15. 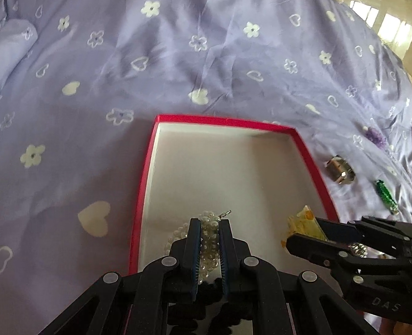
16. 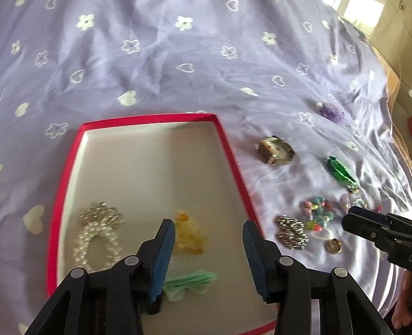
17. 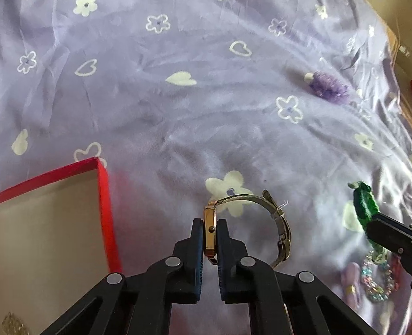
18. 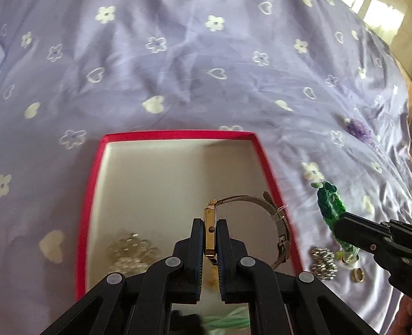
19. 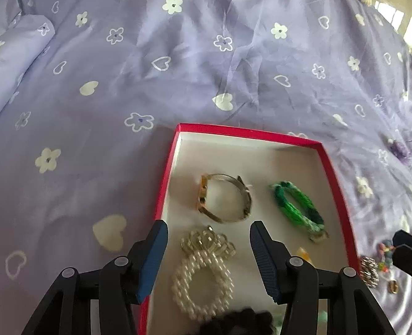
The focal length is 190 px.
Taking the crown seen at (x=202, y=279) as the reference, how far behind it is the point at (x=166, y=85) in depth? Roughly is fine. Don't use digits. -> Fifteen centimetres.
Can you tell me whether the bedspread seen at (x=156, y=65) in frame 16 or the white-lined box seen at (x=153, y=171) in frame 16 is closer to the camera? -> The white-lined box.
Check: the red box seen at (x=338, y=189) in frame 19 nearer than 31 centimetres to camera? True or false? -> True.
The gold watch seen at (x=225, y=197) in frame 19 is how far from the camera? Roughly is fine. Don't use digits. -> Twenty-one centimetres.
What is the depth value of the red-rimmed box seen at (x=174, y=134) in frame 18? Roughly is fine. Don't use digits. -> Twenty-five centimetres.
